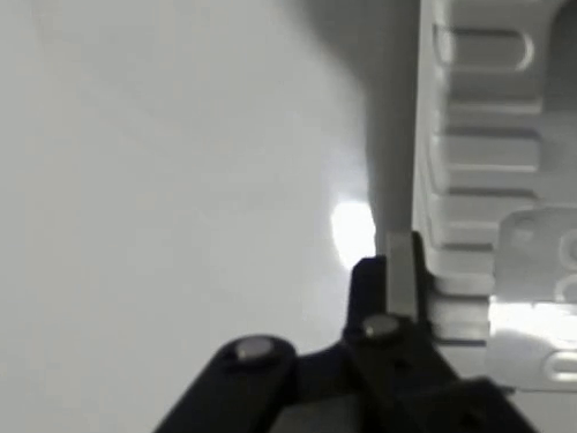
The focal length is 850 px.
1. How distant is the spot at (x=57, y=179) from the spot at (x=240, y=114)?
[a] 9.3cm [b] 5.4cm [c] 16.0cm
[b]
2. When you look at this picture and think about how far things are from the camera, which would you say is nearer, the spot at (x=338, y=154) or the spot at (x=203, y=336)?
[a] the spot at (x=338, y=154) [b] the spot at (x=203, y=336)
[a]
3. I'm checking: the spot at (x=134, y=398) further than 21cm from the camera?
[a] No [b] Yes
[b]
